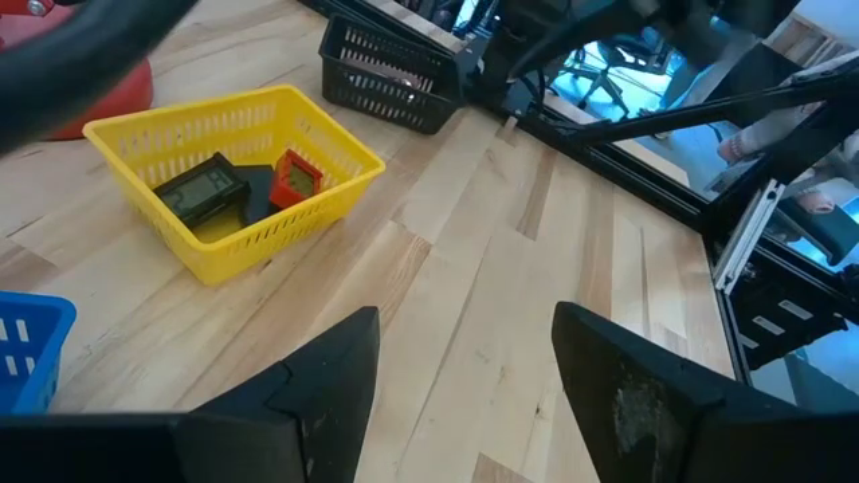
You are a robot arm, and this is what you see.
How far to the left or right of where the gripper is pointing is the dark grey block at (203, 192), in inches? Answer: 6.4 in left.
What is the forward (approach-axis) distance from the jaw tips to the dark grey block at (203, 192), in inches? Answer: About 7.2 in.
